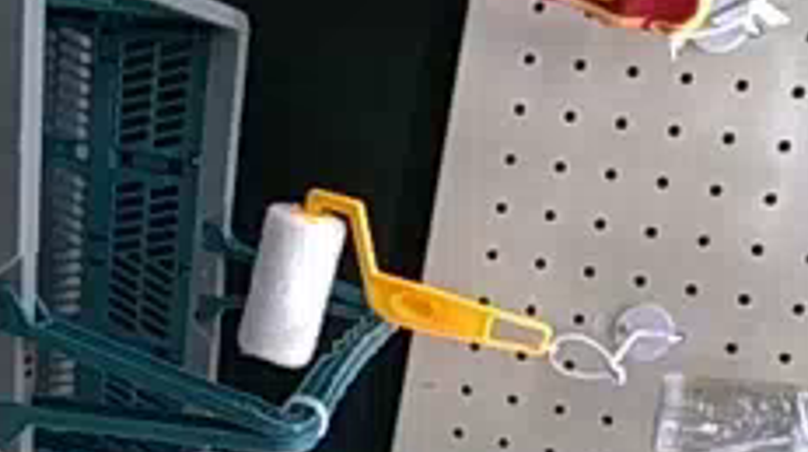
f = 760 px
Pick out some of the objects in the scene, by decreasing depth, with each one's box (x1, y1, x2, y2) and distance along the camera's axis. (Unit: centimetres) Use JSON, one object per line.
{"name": "white plastic hook", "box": [549, 305, 682, 385], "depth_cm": 44.2}
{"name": "yellow paint roller", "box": [238, 189, 553, 368], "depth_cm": 38.3}

